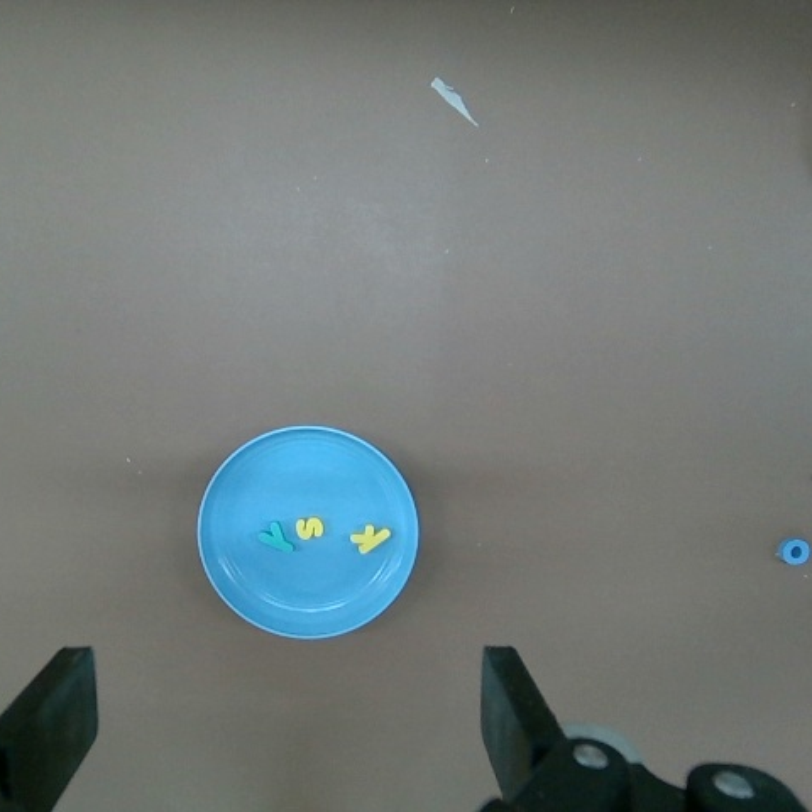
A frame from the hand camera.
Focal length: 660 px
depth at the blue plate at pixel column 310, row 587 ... 61.4 centimetres
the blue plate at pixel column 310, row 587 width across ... 19.7 centimetres
